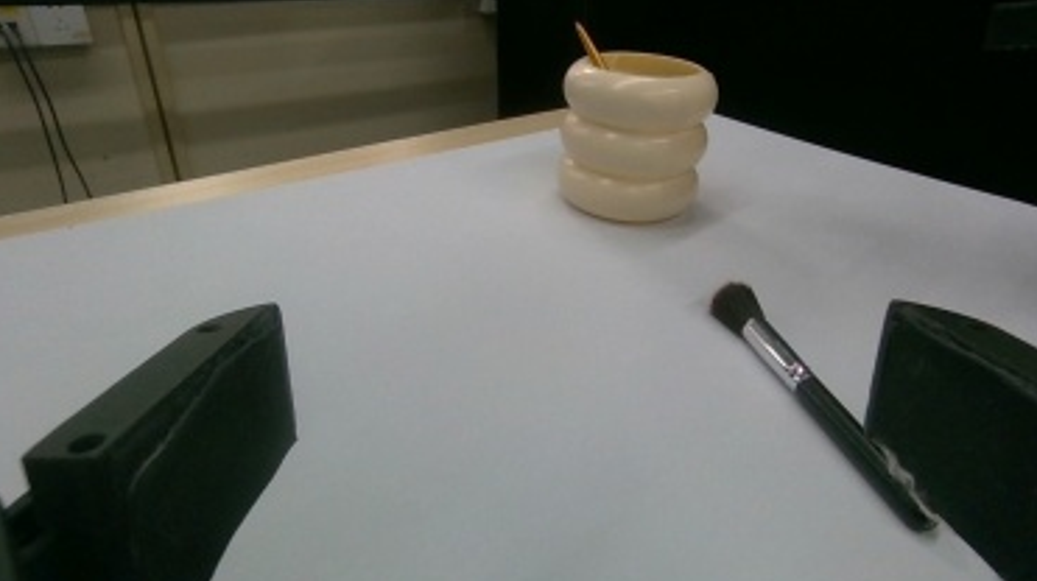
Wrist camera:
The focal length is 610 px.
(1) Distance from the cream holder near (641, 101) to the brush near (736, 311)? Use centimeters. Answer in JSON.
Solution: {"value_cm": 14.7}
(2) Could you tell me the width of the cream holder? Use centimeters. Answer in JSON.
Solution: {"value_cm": 9.8}
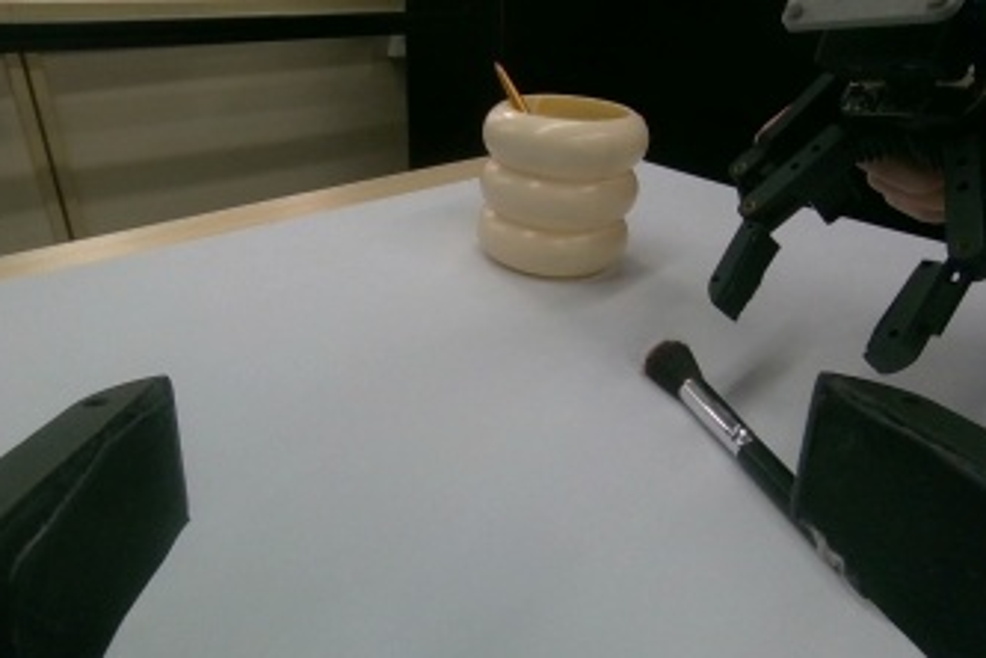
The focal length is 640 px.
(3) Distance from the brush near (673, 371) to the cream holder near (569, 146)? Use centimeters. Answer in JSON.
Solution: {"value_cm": 14.7}
